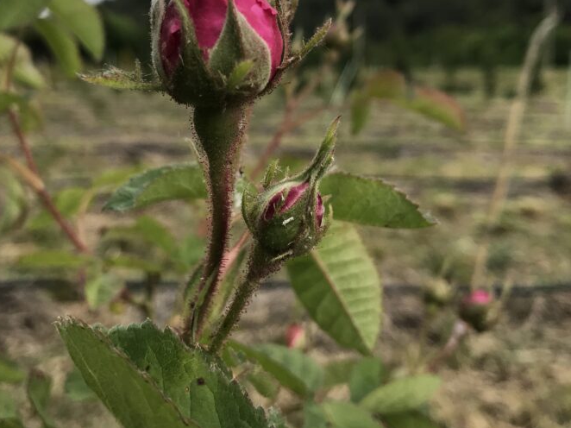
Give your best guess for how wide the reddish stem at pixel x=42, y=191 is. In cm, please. Around 0.3 centimeters
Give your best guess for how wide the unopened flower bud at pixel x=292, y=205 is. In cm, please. Around 1.8 centimeters
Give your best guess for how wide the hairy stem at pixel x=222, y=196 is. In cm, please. Around 0.5 centimeters
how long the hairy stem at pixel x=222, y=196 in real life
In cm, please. Around 5.0 centimeters
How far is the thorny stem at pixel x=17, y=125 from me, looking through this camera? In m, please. Around 0.361 meters
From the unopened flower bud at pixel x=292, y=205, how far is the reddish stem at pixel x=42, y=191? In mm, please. Around 171 millimeters
